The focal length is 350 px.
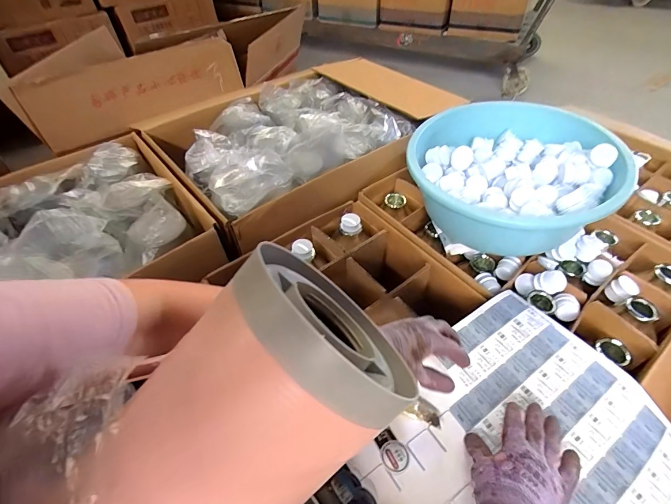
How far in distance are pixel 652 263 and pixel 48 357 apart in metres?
0.902

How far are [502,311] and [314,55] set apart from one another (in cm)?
207.5

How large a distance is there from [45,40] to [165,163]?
0.878m

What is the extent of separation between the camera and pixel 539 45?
219.6cm

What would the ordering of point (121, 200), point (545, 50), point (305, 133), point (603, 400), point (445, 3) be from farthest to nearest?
point (545, 50) → point (445, 3) → point (305, 133) → point (121, 200) → point (603, 400)

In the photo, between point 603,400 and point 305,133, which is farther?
point 305,133

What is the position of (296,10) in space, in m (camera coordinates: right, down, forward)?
(-0.125, -0.776, 1.135)

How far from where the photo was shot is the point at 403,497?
398 millimetres

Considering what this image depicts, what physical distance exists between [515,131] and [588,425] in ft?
1.866

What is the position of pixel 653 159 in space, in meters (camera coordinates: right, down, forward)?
(0.807, -0.235, 0.868)

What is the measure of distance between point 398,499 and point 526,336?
11.63 inches

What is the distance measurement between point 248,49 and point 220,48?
0.316 feet

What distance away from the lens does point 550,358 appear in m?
0.502

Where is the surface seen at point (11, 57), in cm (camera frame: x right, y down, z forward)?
(-103.9, -62.5, 116.4)

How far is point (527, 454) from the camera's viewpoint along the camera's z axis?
0.360 m

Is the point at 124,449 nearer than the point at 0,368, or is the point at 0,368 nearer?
the point at 124,449

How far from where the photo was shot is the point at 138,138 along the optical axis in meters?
0.793

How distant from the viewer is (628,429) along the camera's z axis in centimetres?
43.4

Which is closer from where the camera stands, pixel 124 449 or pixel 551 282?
pixel 124 449

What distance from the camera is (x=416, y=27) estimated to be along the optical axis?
73.50 inches

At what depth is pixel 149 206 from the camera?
62.2 cm

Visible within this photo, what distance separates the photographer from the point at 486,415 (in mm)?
460

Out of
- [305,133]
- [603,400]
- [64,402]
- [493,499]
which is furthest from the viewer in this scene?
[305,133]
